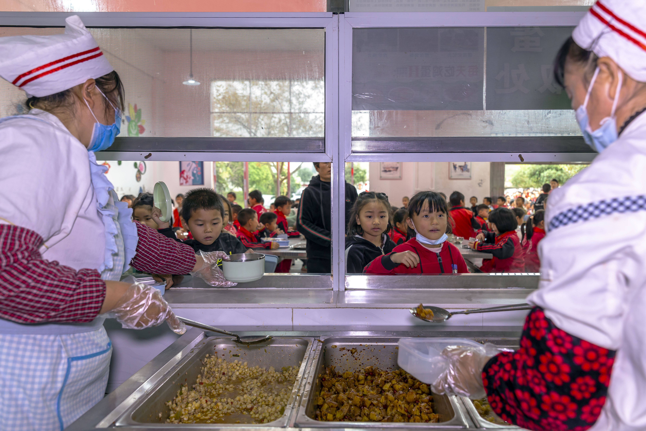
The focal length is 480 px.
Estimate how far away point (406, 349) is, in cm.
90.7
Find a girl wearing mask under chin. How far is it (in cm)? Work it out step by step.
Pixel: (423, 242)
Opposite edges: (405, 273), (445, 196)
Apparent size = sqrt((445 - 405)**2 + (273 - 196)**2) = 87 px
Actual size ~ 31.6 cm
Distance from the camera = focal length * actual size / apparent size = 480 * 31.6 / 87 = 174.3 cm
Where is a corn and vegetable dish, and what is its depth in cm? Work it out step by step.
Pixel: (233, 394)
Opposite edges: (166, 404), (292, 385)
Apparent size = sqrt((292 - 166)**2 + (404 - 385)**2) = 127 px
Actual size ~ 29.6 cm
Distance from the camera = focal length * actual size / apparent size = 480 * 29.6 / 127 = 111.9 cm
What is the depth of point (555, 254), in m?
0.634
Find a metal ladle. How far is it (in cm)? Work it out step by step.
Pixel: (446, 314)
Opposite edges: (410, 313), (533, 306)
Apparent size = sqrt((533 - 410)**2 + (313 - 306)**2) = 123 px
Actual size ~ 30.2 cm
Distance from the camera = focal length * actual size / apparent size = 480 * 30.2 / 123 = 117.9 cm
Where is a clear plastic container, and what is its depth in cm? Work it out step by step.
Pixel: (427, 355)
Opposite edges: (397, 364), (479, 342)
Apparent size = sqrt((479 - 397)**2 + (364 - 342)**2) = 85 px
Actual size ~ 15.5 cm
Distance from the camera = focal length * actual size / apparent size = 480 * 15.5 / 85 = 87.5 cm
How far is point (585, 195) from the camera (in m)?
0.621
